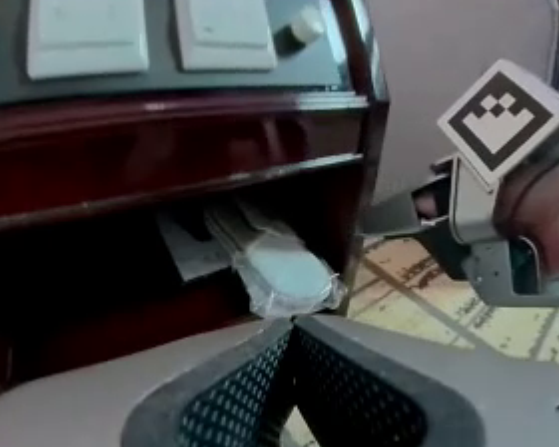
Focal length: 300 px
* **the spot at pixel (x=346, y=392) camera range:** 8 centimeters
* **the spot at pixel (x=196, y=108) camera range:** 22 centimeters
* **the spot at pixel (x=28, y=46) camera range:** 15 centimeters
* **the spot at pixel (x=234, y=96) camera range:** 24 centimeters
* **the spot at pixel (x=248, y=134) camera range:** 26 centimeters
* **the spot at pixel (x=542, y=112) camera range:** 13 centimeters
